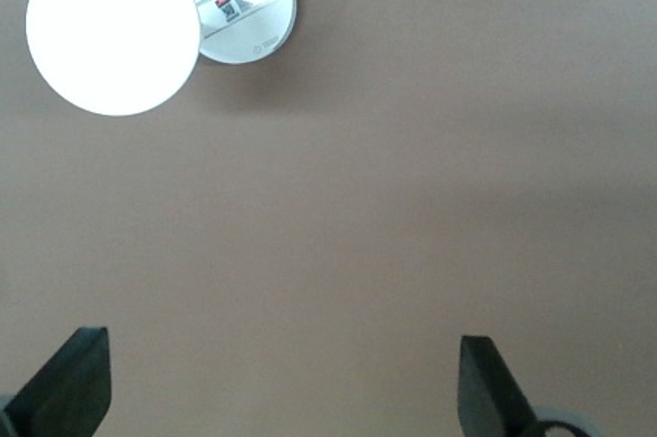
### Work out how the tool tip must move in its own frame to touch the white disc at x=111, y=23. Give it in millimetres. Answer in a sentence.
In the end effector's own frame, reaching the white disc at x=111, y=23 takes a move of 134 mm to the left, 123 mm up and 250 mm forward.

